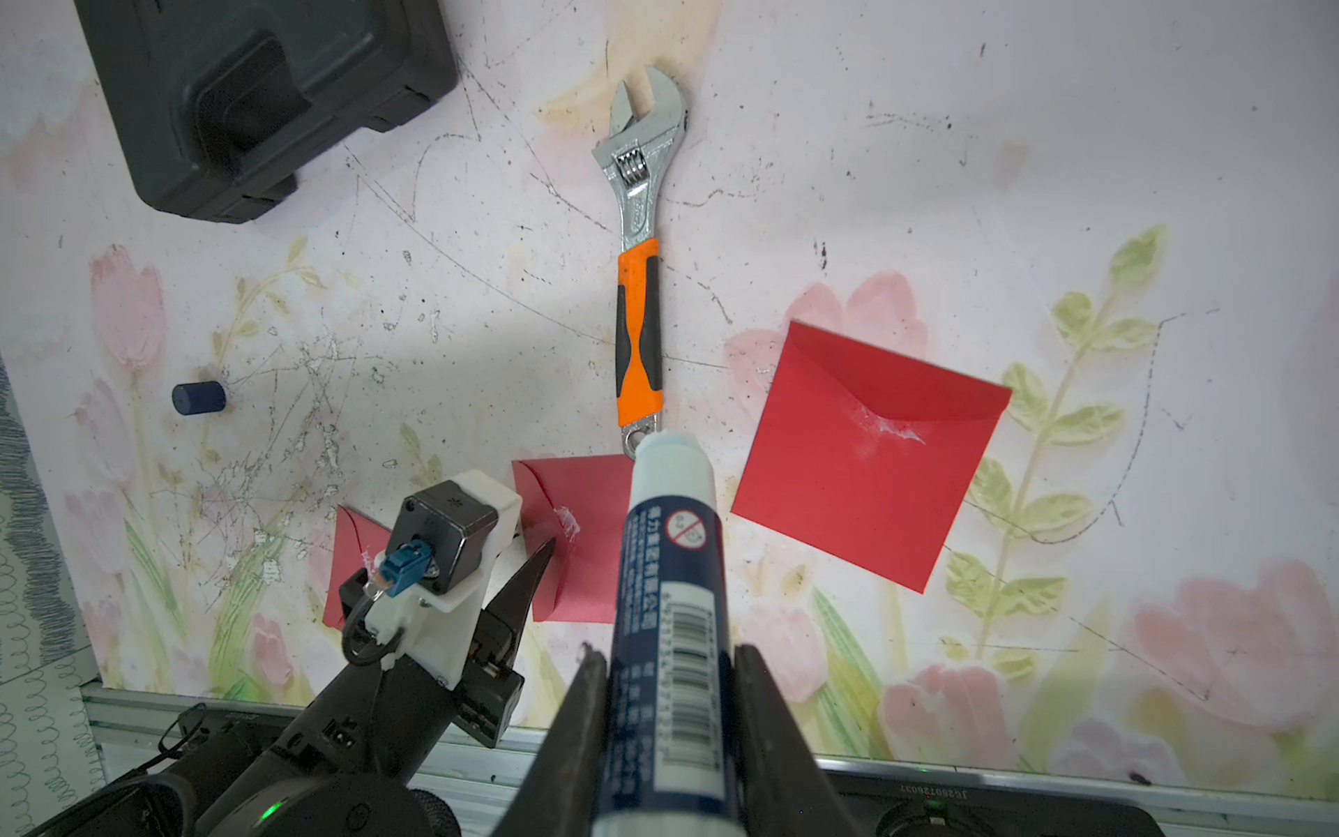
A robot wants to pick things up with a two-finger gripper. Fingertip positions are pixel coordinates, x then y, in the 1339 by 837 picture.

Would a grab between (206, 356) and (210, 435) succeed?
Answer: Yes

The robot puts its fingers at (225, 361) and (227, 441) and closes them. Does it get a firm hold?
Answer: No

